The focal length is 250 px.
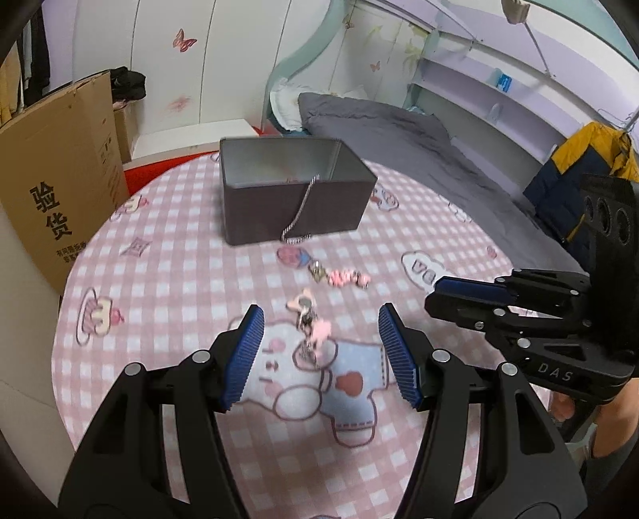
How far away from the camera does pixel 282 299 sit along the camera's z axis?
0.194 metres

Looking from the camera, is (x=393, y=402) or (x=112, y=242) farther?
(x=112, y=242)

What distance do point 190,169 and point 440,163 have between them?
112.1 centimetres

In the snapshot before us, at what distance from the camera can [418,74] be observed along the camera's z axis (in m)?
1.483

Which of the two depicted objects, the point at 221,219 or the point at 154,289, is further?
the point at 221,219

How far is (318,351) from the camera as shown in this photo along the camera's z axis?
170mm

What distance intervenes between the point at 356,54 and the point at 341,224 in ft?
5.108

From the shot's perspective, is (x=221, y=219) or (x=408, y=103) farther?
(x=408, y=103)

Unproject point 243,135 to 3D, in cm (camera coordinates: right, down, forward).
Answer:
(-37.9, -54.5, 108.2)

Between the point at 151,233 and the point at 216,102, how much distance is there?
124.4 centimetres

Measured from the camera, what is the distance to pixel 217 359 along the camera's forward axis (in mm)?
74

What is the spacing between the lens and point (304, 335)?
17.7cm

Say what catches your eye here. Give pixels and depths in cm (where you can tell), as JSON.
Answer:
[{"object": "dark open metal box", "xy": [296, 208], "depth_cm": 21.4}, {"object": "metal charm", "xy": [346, 276], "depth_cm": 22.1}, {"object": "tall cardboard box", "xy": [60, 184]}, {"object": "grey cover", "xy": [419, 148], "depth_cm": 112.5}]

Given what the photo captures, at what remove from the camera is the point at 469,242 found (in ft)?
1.035

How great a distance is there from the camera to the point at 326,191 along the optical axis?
212mm

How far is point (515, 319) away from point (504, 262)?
0.281 metres

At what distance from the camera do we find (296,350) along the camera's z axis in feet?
0.547

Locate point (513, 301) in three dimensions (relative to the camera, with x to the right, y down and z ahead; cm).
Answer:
(12.5, 3.6, 12.2)
